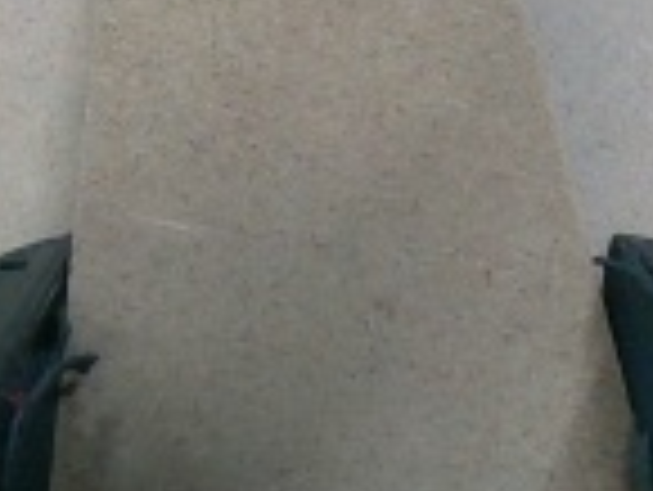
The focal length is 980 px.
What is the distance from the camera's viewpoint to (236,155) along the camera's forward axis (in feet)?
0.324

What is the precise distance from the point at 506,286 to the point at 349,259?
16 millimetres

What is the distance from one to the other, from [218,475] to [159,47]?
45mm

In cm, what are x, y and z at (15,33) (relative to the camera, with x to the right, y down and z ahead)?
(-4.1, -2.8, 12.8)

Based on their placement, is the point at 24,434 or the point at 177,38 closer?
the point at 24,434

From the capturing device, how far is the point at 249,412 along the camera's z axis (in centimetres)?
9.0

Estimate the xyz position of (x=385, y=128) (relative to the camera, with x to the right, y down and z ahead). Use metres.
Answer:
(0.006, -0.012, 0.102)

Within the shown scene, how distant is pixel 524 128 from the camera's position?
107 mm

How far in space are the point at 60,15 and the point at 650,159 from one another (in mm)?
80

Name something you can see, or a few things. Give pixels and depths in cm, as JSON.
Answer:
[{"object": "tapered fibreboard stand", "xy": [317, 299], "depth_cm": 9.4}]

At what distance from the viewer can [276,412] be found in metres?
0.090

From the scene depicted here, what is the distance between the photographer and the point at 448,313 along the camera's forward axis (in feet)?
0.314

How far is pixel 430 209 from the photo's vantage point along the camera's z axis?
0.100 metres

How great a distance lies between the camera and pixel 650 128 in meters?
0.134

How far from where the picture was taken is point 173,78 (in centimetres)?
10.1
